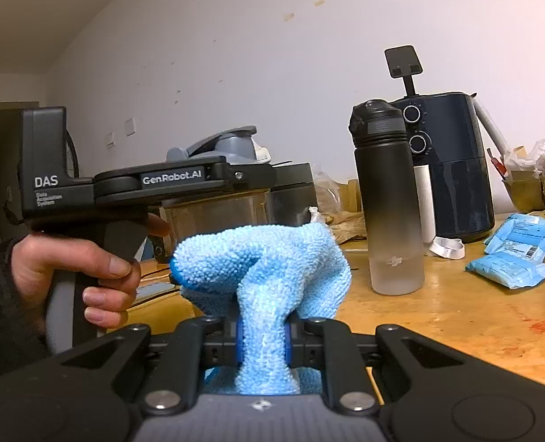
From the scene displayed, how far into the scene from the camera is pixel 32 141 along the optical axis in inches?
6.54

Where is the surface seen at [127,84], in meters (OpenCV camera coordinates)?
(-0.834, -0.801, 1.683)

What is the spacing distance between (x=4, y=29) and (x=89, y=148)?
1.239m

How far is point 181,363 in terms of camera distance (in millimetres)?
69

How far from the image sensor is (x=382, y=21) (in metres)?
0.951

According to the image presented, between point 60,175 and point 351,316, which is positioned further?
point 351,316

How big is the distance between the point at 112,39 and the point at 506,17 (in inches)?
83.05

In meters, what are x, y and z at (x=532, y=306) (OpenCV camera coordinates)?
(0.275, 0.088, 0.261)

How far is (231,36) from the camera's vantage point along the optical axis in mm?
1269

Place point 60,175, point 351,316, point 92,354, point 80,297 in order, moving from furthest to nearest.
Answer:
1. point 351,316
2. point 80,297
3. point 60,175
4. point 92,354

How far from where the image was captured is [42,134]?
6.69 inches

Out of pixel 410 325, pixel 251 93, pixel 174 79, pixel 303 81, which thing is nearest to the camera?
pixel 410 325

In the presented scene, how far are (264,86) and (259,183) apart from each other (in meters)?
1.104

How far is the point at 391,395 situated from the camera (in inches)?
2.74

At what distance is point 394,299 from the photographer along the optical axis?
0.389 m

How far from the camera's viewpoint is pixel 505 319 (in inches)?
10.23

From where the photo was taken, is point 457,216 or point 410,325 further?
point 457,216

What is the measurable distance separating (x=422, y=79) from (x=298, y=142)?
1.664 feet

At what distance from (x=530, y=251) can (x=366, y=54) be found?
887 millimetres

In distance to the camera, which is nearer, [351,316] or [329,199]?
[351,316]

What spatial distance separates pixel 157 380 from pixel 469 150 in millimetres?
656

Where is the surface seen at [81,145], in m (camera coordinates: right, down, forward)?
(-1.367, -0.551, 2.059)

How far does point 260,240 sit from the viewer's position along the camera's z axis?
11.2 cm
